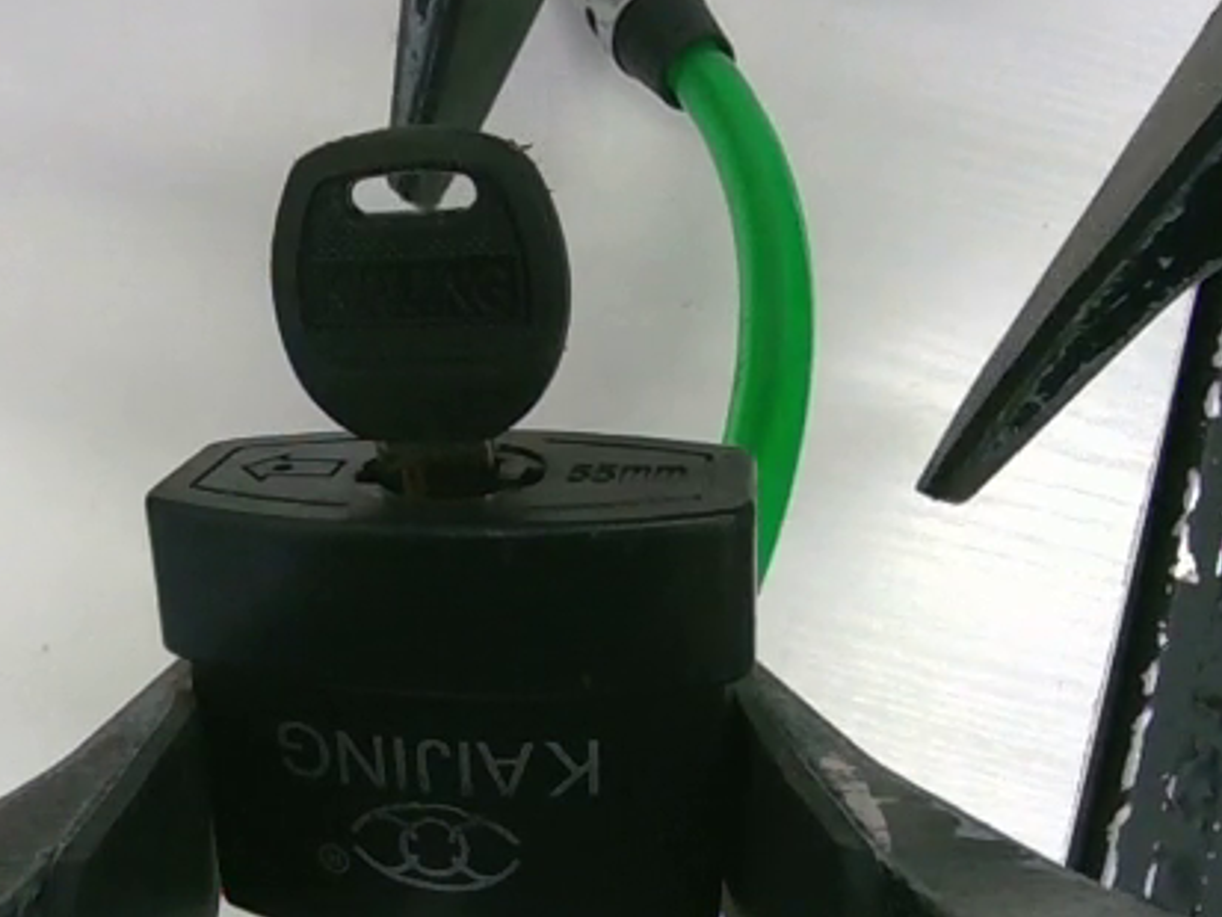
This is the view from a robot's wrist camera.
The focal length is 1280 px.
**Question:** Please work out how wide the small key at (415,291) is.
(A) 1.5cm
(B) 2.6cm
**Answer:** B

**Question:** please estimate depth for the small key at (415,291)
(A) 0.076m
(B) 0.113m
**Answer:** B

